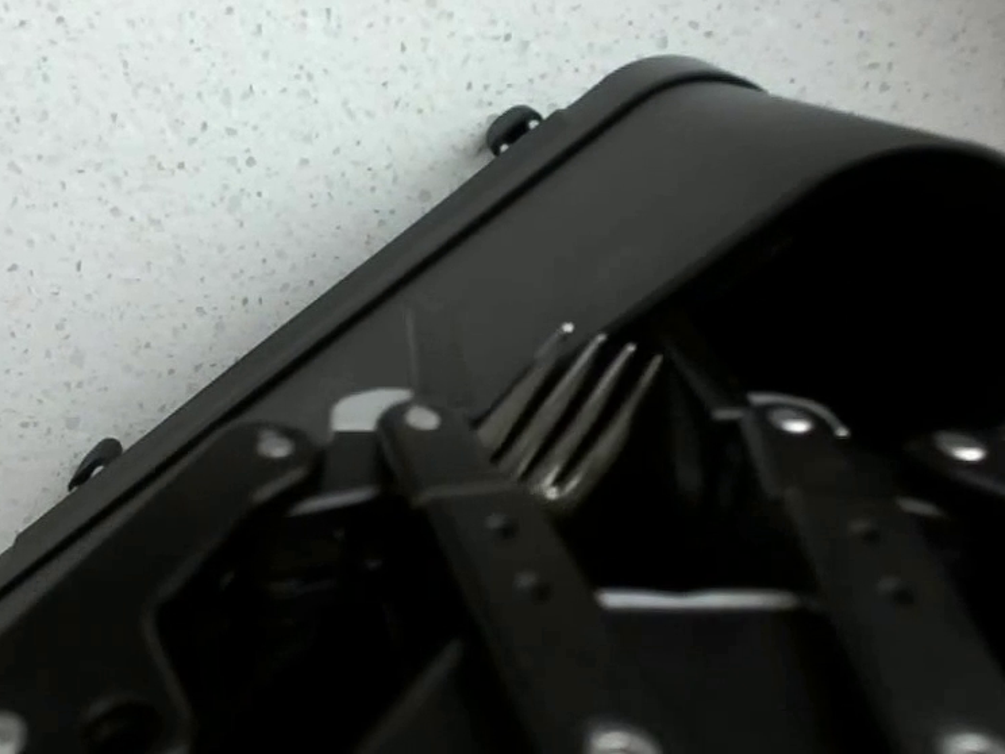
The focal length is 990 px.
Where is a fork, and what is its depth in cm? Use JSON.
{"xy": [538, 427], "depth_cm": 14.9}
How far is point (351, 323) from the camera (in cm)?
26.6
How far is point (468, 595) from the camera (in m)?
0.087
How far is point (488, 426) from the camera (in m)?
0.153
